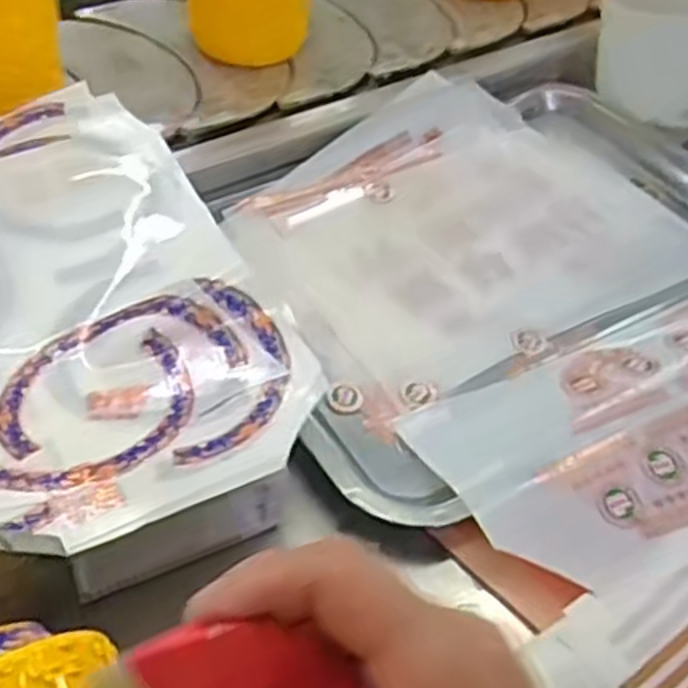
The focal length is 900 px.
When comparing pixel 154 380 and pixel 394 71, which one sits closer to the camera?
pixel 154 380

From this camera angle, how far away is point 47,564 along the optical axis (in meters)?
0.300

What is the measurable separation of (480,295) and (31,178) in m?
0.267

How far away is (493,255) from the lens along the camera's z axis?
567 millimetres

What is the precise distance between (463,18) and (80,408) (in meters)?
0.490

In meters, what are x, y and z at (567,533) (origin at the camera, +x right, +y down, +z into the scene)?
(0.099, 0.084, 0.416)

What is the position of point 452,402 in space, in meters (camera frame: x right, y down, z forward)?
(0.055, 0.030, 0.472)

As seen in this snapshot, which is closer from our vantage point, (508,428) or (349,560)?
(349,560)

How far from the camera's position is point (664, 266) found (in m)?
0.569

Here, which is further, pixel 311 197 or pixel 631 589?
pixel 311 197

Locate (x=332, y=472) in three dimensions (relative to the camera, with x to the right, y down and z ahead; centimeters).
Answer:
(-0.6, 6.0, 42.2)

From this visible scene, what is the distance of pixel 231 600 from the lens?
0.227 m

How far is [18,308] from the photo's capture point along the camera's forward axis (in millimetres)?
431

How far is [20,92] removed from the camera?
526mm

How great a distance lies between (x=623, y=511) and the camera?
1.410 ft

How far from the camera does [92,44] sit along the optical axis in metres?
0.625

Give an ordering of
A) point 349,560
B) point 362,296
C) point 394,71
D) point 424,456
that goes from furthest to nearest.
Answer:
point 394,71
point 362,296
point 424,456
point 349,560

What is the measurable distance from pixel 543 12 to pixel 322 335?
1.305 feet

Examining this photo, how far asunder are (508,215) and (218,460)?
0.317 metres

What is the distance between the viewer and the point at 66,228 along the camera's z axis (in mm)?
459

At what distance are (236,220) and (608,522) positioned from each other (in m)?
0.276

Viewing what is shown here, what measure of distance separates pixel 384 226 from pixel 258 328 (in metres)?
0.189

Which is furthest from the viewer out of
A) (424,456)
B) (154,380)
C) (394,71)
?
(394,71)
